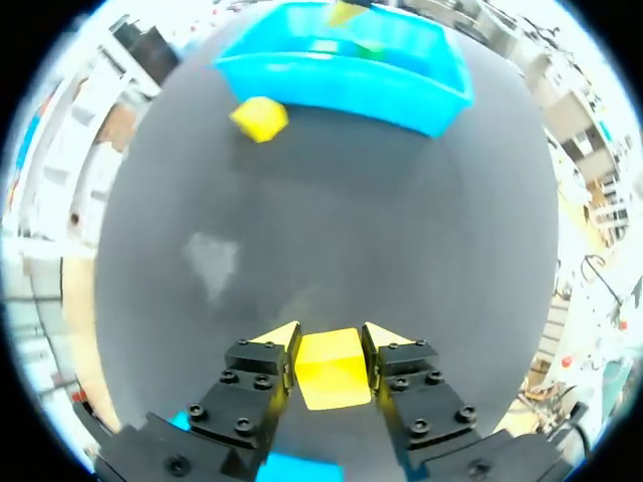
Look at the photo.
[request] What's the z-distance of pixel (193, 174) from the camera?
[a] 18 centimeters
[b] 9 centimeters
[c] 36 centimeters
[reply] a
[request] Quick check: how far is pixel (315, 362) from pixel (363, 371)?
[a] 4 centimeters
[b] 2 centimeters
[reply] b
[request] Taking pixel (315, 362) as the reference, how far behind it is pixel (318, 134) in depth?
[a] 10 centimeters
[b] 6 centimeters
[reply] a
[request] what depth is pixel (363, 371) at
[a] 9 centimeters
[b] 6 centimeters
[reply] a
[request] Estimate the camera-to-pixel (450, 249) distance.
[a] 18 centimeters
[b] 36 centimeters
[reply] a
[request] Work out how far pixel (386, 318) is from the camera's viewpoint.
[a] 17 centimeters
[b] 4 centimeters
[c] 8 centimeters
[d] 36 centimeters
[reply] a
